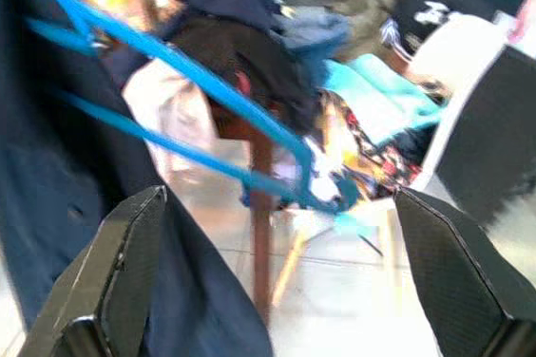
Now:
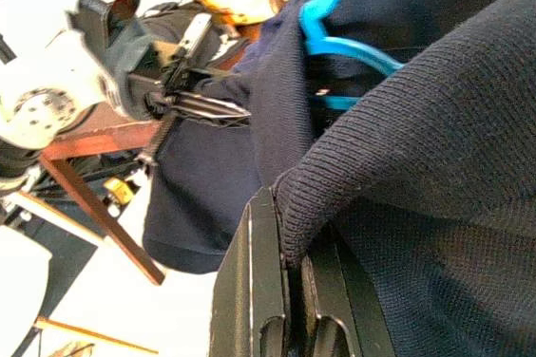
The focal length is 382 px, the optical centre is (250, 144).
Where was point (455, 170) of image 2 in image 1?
moved
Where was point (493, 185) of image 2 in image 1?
moved
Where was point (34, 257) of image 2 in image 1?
out of view
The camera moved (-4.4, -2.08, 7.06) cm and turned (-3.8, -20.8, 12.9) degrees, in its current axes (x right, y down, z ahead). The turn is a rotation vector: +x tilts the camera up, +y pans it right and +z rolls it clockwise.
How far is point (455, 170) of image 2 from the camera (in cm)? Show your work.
Match in image 1: it moved, so can't triangulate
Estimated depth ≈ 6.6 cm
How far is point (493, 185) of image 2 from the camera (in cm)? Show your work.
Match in image 1: it moved, so can't triangulate
Estimated depth ≈ 7.3 cm
